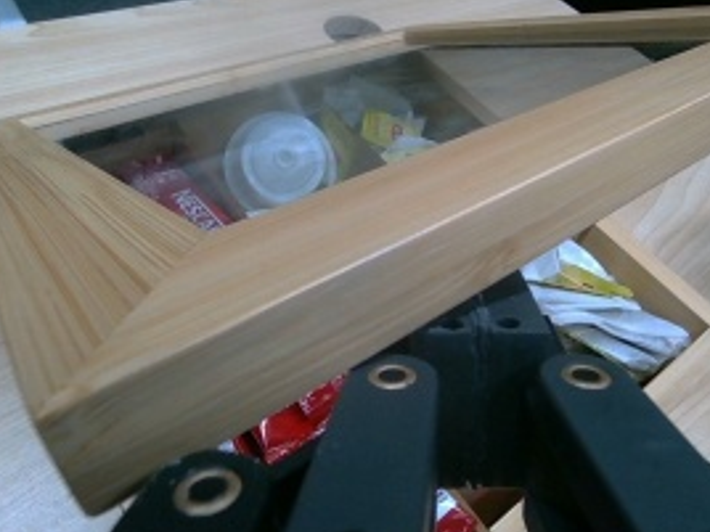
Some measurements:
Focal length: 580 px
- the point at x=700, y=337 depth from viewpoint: 22.6 cm.
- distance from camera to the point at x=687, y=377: 21.4 cm.
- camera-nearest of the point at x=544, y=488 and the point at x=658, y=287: The point at x=544, y=488.
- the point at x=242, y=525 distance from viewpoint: 5.4 cm.
